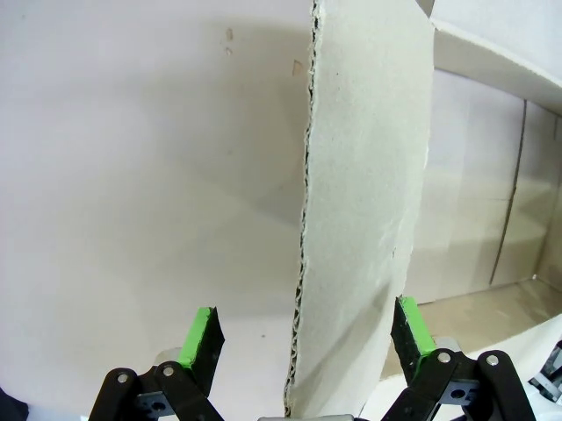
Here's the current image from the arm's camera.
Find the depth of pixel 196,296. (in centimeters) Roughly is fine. I'd say 28cm.
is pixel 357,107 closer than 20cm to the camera Yes.
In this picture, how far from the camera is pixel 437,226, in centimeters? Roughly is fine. Looks like 28cm.
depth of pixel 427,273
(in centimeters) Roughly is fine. I'd estimate 30cm.
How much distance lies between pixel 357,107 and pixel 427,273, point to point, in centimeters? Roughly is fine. Roughly 25cm in a straight line.
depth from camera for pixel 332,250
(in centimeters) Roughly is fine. 11cm.
